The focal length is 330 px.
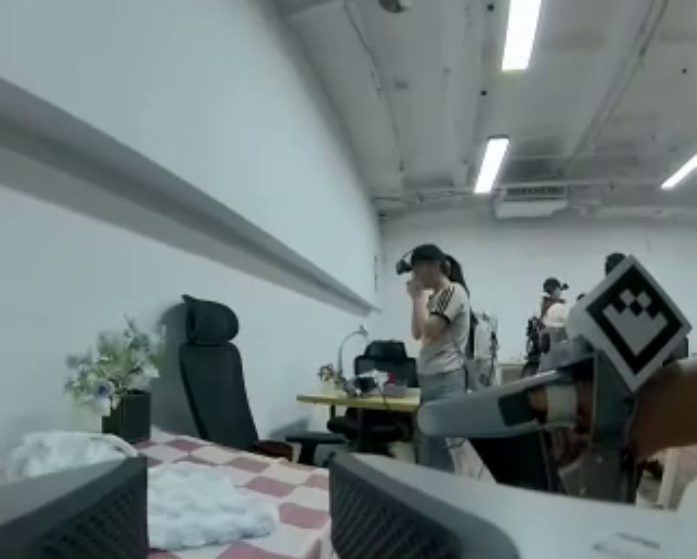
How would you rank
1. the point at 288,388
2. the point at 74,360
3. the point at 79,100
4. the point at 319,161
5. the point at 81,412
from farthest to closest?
the point at 319,161 > the point at 288,388 > the point at 81,412 > the point at 79,100 > the point at 74,360

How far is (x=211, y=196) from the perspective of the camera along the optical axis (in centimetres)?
99.8

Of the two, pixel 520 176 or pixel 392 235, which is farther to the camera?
pixel 392 235

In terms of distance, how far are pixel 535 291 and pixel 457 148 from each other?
2.251 metres

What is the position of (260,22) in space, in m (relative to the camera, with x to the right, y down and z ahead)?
(-0.391, -1.448, 1.530)

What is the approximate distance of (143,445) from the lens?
583 mm

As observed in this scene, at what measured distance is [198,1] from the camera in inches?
37.96

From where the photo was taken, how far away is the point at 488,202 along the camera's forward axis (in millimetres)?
5041

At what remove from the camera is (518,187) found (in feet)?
14.515

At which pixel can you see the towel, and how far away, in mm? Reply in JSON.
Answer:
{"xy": [202, 501], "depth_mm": 385}

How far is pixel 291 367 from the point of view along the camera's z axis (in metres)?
1.971

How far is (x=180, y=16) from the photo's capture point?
85.9cm

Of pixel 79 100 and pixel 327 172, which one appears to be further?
pixel 327 172

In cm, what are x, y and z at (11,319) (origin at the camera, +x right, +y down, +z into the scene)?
(-70.1, 8.1, 44.7)

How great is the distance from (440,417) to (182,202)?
1070mm

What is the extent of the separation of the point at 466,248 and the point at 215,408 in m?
4.650

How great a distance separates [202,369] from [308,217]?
1.261 meters

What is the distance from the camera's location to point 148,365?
0.561 metres
